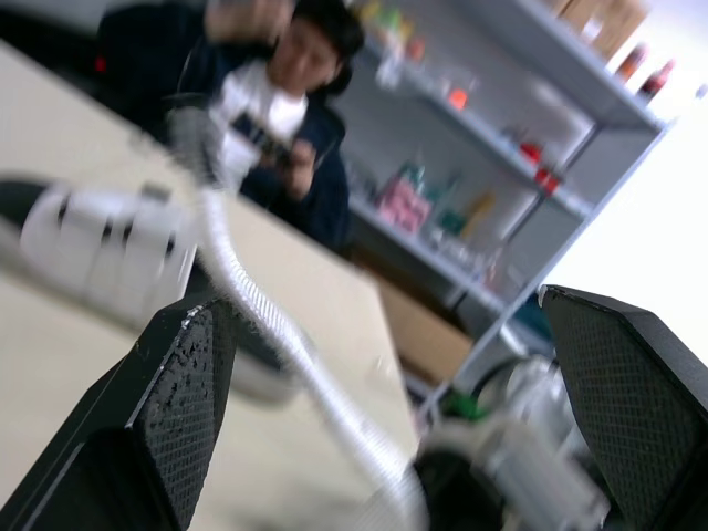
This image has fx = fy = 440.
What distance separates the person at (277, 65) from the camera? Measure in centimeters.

Around 109 cm

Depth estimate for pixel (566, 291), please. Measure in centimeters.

Around 10 cm

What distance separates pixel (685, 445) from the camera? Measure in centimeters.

Around 6 cm

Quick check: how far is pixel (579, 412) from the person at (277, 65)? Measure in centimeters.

Around 116 cm

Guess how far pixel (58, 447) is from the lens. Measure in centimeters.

Around 6 cm

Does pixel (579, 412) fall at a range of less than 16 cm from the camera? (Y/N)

Y

